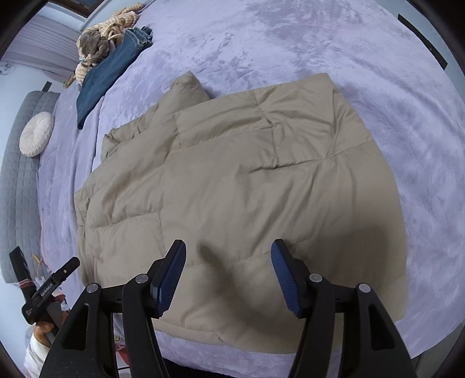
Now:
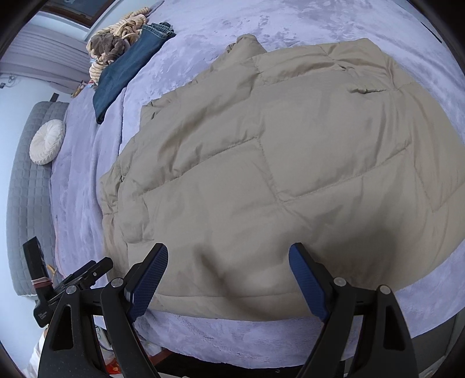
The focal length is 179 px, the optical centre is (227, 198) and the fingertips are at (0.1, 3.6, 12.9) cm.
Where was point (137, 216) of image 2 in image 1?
[95, 243]
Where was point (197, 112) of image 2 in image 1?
[125, 174]
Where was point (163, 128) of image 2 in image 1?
[107, 178]
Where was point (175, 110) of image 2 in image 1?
[113, 165]
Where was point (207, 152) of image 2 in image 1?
[129, 212]
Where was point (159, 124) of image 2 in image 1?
[107, 171]
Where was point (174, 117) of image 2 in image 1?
[114, 171]
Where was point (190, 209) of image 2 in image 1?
[121, 252]
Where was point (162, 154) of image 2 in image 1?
[105, 205]
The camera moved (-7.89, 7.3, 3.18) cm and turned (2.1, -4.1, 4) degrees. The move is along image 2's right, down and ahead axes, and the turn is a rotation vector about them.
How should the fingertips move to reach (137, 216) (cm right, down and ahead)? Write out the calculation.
Same point in image 1: (95, 243)
Lens distortion: too large to triangulate
Depth ≈ 21.0 cm
Right of the camera ≈ -11.6 cm
Down from the camera ≈ 2.3 cm
From the fingertips = (right, down, depth) - fingertips = (-11.6, 2.3, 21.0) - (0.1, 3.6, 12.9) = (-11.7, -1.3, 8.1) cm
Between the fingers? no
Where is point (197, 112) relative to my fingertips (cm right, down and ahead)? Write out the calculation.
Same point in image 1: (125, 174)
Lens distortion: too large to triangulate
Depth ≈ 17.3 cm
Right of the camera ≈ -3.2 cm
Down from the camera ≈ -9.2 cm
From the fingertips = (right, down, depth) - fingertips = (-3.2, -9.2, 17.3) - (0.1, 3.6, 12.9) = (-3.3, -12.8, 4.4) cm
Between the fingers? no
